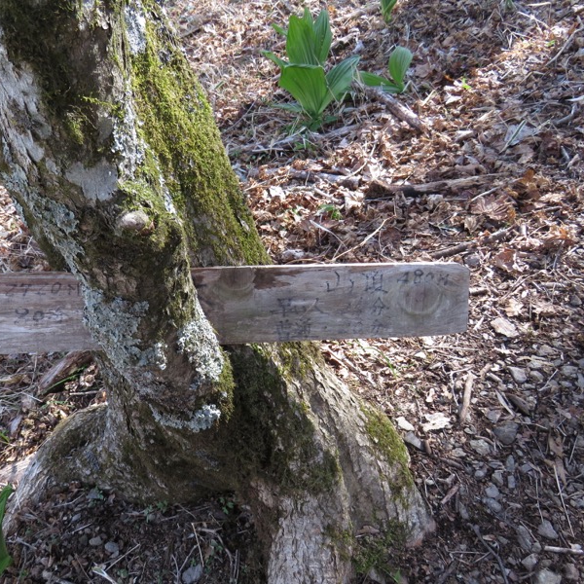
### Which object has the greater depth, the weathered wooden plank at (219,292) or the twig on ground at (428,186)?
the twig on ground

### Please estimate the real-world length of the pleated green leaf plant at (311,69), taking its longest visible dimension.
0.32 m

### Can you estimate how wide the twig on ground at (428,186) actually is?
0.02 m

### Before I do anything, I need to know how wide the pleated green leaf plant at (311,69) is.
0.22 m

